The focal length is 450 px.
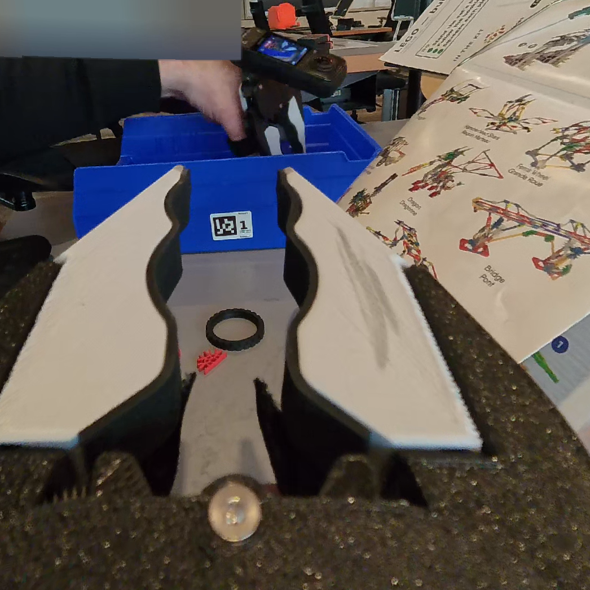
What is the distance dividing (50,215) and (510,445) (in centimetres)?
58.4

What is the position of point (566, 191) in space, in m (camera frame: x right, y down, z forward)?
(0.099, -0.041, 0.180)

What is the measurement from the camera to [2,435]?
6.2 cm

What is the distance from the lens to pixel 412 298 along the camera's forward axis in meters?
0.091

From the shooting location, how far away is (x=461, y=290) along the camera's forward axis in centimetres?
18.3

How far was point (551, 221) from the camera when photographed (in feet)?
0.575

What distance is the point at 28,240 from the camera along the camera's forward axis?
17.00 inches

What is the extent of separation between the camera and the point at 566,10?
0.870 ft

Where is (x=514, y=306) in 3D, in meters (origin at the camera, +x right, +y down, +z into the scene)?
(0.072, 0.001, 0.167)

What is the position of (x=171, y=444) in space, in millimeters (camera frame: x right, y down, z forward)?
(-73, 82, 270)

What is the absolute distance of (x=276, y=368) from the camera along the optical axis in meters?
0.325

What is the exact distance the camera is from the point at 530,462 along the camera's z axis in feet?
0.228

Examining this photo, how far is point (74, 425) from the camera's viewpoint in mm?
64
